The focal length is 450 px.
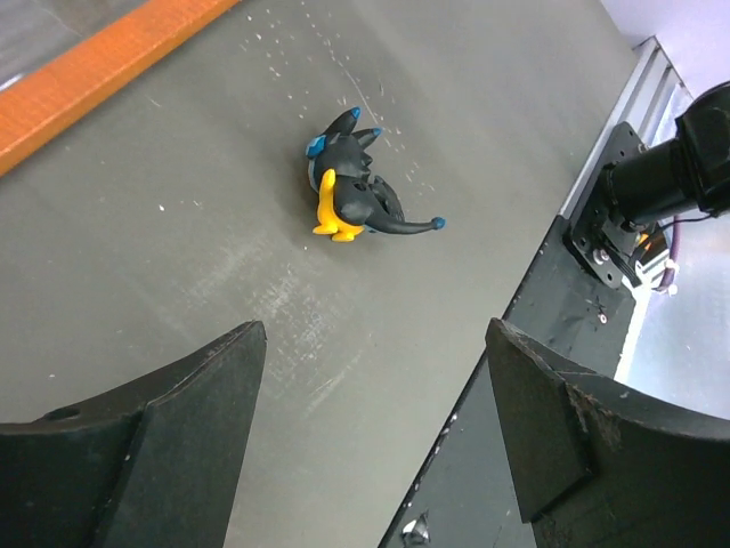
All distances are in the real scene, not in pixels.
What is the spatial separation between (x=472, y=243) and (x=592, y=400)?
23.8 cm

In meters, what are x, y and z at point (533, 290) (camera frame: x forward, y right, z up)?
(0.333, 0.122, -0.012)

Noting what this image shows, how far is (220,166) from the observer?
0.23 metres

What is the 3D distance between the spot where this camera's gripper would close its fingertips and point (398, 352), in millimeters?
113

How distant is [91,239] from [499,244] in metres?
0.25

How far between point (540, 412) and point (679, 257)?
479 millimetres

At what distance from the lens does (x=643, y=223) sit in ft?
1.31

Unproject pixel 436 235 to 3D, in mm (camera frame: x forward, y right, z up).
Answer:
(295, 43, 26)

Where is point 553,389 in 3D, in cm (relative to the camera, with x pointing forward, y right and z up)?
(9.2, 3.8, -2.4)

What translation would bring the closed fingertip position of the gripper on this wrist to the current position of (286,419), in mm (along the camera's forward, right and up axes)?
(66, -42, -51)

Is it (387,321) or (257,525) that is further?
(387,321)

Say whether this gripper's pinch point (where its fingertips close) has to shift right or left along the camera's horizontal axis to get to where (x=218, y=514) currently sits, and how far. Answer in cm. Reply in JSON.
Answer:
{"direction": "left", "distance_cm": 3.8}

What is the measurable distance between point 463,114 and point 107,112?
24.0 cm

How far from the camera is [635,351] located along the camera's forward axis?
386 millimetres

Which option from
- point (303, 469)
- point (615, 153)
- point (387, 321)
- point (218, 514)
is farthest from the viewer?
point (615, 153)

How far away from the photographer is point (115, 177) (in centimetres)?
19.8

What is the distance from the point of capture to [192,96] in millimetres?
226

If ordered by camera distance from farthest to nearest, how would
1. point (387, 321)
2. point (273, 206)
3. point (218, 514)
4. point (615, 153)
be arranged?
point (615, 153), point (387, 321), point (273, 206), point (218, 514)

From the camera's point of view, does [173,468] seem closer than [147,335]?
Yes

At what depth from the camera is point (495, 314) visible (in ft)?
1.01

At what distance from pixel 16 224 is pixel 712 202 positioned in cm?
42.8

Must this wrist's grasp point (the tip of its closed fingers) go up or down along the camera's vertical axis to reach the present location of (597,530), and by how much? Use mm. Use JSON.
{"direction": "down", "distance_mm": 25}

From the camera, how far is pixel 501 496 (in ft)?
0.88

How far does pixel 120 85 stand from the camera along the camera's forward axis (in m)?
0.19

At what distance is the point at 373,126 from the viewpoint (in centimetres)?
28.8

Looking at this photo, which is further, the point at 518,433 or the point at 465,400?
the point at 465,400

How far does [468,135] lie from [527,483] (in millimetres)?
278
